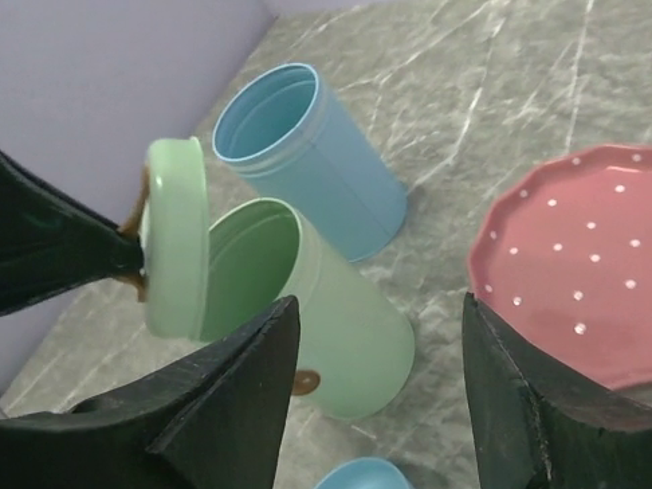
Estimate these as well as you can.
The horizontal offset in the image from the tool tip to the pink plate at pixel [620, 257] is 16.4 cm right.
The horizontal offset in the image from the tool tip to the green lid is 9.7 cm left.
Seen from the camera, the green lid lies at a depth of 24.1 cm.
The pink plate sits 37.5 cm from the camera.
